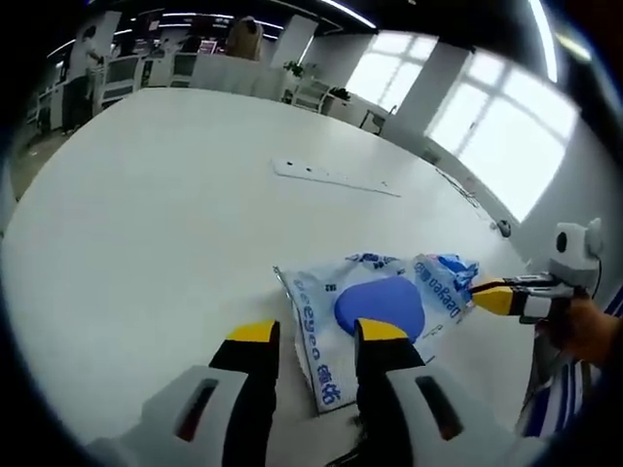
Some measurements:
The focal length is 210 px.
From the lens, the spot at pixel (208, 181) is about 21.4 centimeters away.
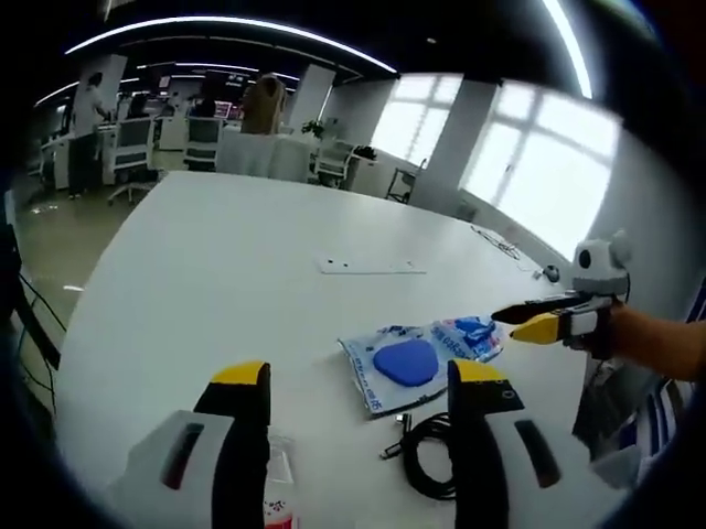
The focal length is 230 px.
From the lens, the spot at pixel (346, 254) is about 53.2 centimeters away.
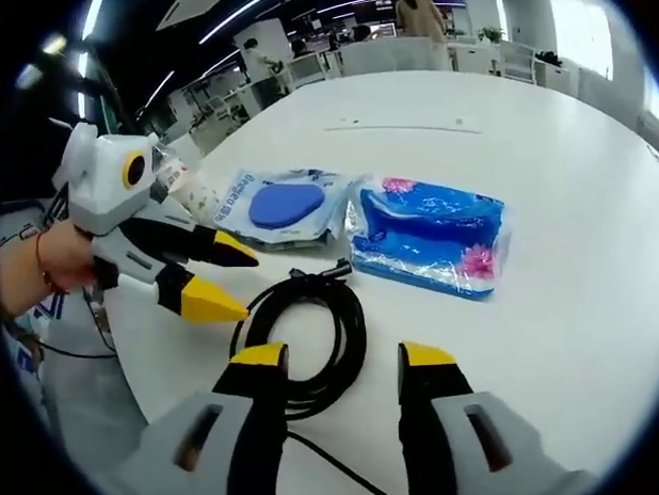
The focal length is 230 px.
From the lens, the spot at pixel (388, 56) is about 72.6 centimeters away.
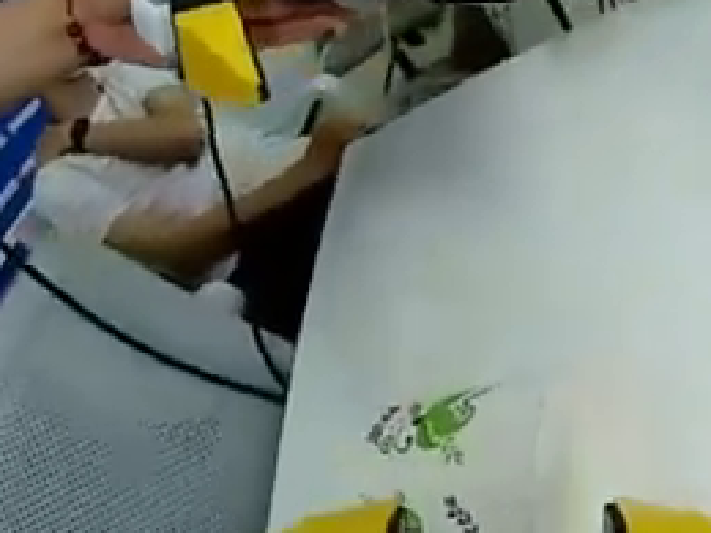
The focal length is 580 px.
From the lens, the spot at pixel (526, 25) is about 162.5 centimeters away.
